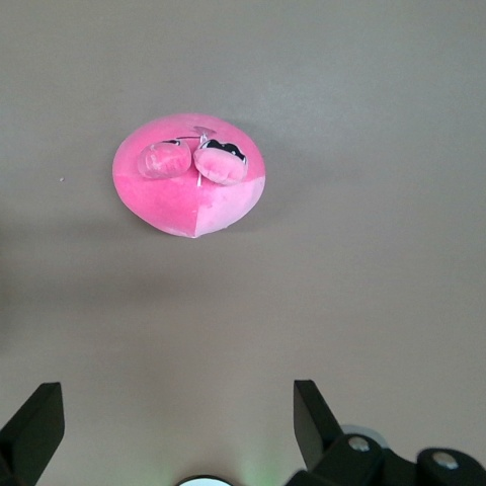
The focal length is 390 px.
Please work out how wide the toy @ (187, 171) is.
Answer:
179 mm
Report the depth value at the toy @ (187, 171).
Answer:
405 mm
